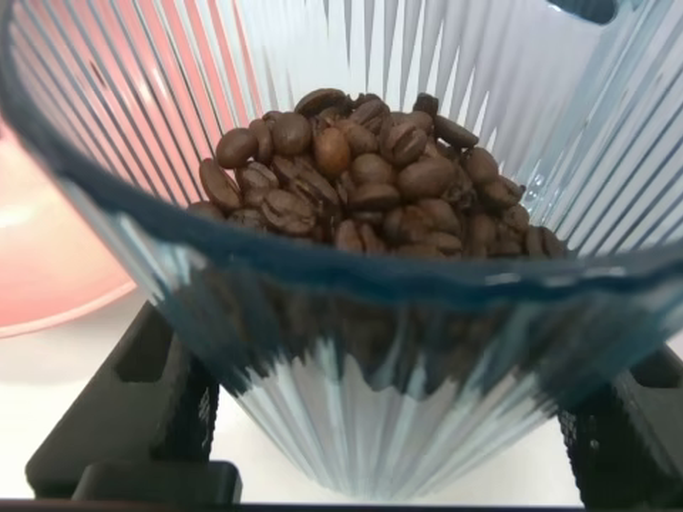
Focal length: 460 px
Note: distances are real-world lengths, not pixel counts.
1. Quick check: how far is the point at <9, 398> from the point at <16, 418>?
8 millimeters
2. Find out if the point at <16, 418> is farther than 90 millimeters from the camera
True or false?
true
3. Check whether the point at <633, 376> lies at a greater depth than the point at <49, 238>. True or false?
false
4. From where this photo was taken, how far away is the point at <642, 447>?
66 millimeters
5. Find the distance between the point at <633, 376> and the point at <642, 447>.
12 millimeters
6. Determine whether the point at <107, 289> is positioned farther from the camera than the point at <9, 398>. True or false?
false
7. How far do you reckon the point at <7, 192> is from the point at <49, 238>?
25 millimeters
8. Would the point at <7, 192> be more than 400 millimeters from the camera in this shot? True or false?
false
